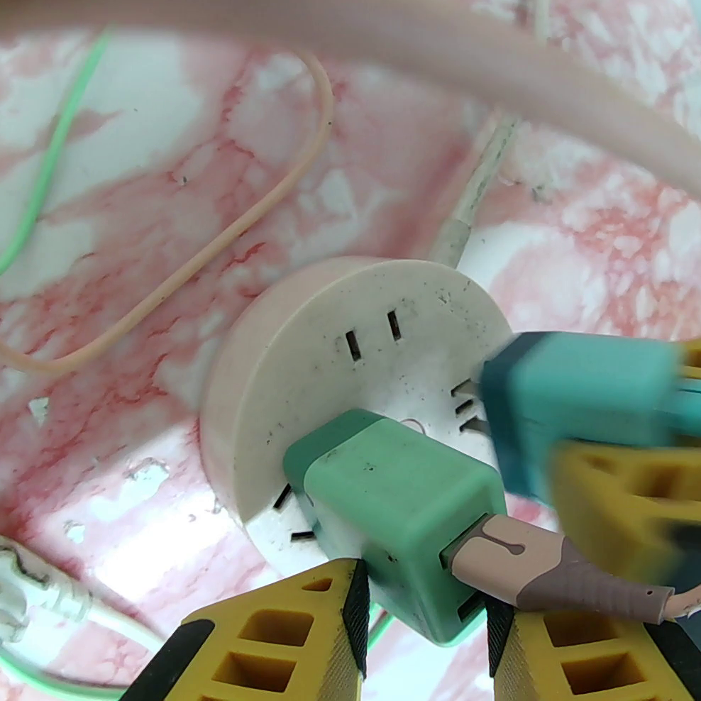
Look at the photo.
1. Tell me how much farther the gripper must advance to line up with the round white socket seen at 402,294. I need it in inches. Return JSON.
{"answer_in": 1.9}
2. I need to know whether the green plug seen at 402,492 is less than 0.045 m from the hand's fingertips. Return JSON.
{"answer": true}
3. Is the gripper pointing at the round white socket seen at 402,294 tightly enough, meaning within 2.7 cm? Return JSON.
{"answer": false}
